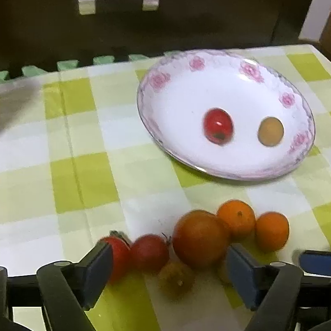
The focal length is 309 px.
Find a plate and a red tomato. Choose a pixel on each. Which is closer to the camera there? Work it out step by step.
Plate: at (172, 81), depth ≈ 32.9 cm
Red tomato: at (218, 125), depth ≈ 28.2 cm
Compare the depths: 28.2 < 32.9
Answer: red tomato
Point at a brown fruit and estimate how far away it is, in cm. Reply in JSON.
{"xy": [270, 131], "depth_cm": 29.1}
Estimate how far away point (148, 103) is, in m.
0.294
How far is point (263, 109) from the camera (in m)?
0.333
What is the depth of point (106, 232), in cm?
24.0
